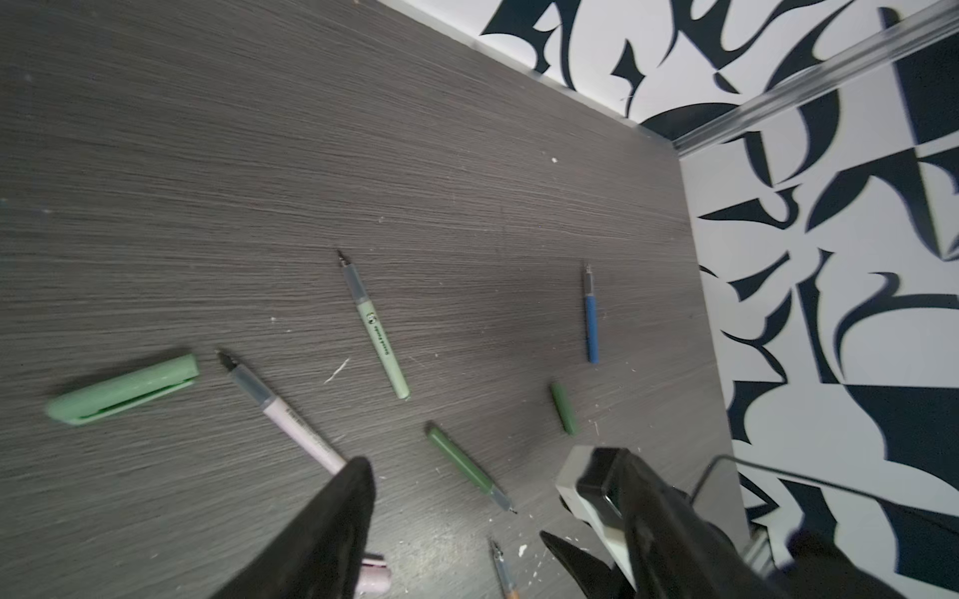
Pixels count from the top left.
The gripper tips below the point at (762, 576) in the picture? Nope.
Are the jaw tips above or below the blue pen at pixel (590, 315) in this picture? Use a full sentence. In the picture, the jaw tips are below the blue pen at pixel (590, 315).
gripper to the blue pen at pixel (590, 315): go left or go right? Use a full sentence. Compared with the jaws, the blue pen at pixel (590, 315) is off to the right.
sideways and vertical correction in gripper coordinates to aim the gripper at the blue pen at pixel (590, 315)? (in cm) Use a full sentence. To line the gripper up with the blue pen at pixel (590, 315) in its own frame, it should move 13.3 centimetres right and 13.8 centimetres down.
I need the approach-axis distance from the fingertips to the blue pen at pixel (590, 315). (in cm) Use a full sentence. Projected onto the approach axis, the distance from the fingertips to the blue pen at pixel (590, 315) comes to 30.8 centimetres.
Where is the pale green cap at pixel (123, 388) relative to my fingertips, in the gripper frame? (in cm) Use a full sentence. In the tool frame, the offset from the fingertips to the pale green cap at pixel (123, 388) is 20.1 centimetres left, 4.1 centimetres down and 8.2 centimetres forward.
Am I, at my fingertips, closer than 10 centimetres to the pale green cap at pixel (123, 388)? Nope
